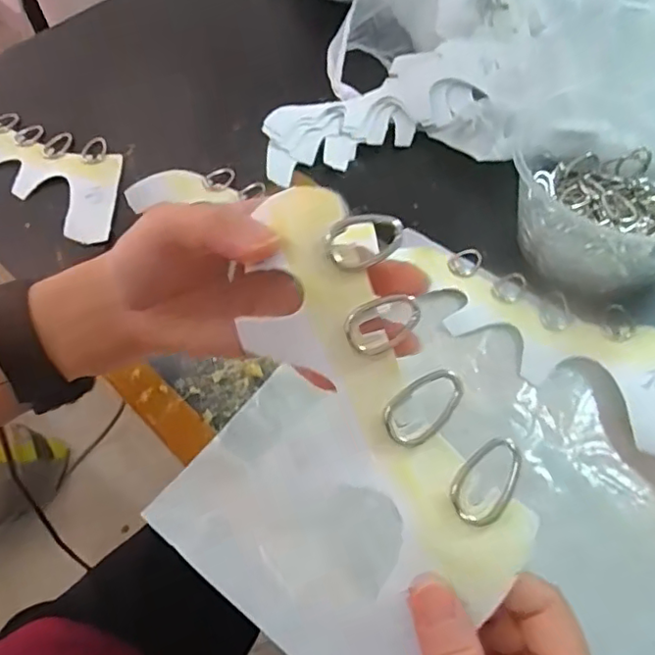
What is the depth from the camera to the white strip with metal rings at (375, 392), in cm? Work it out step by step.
Edge pixels: (272, 194), (489, 615)
Actual size across the view ≈ 17.8 cm
Apparent size = √((489 − 272)² + (615 − 194)²) = 474 px
Focal length ≈ 590 px
Distance = focal length × actual size / apparent size = 590 × 17.8 / 474 = 22.2 cm
